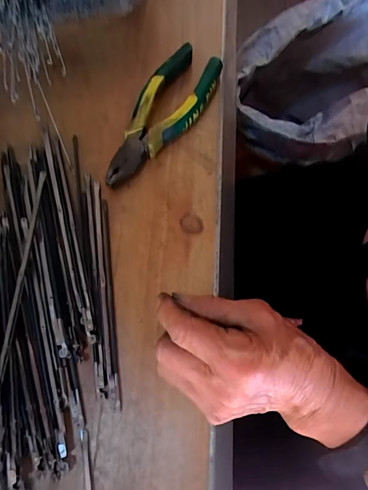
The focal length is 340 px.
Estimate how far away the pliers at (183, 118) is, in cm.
30.8
